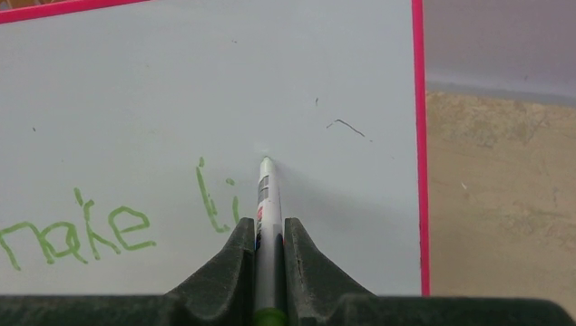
The estimated depth of the point at <427, 311> from the camera is 3 cm.
The distance from the camera to the point at <19, 236> is 22 cm.
The 3D distance between the point at <58, 71> and the point at <334, 159> comes to 15 cm.
The z-distance from the camera to the point at <525, 229> is 39 cm.
The depth of the point at <444, 94> is 51 cm.
In terms of distance to the camera, between the point at <334, 159> and the point at <258, 224> the larger belongs to the point at <334, 159>.
In the real scene, the point at <525, 229> and the point at <444, 94> are separated by 20 cm, point to point.
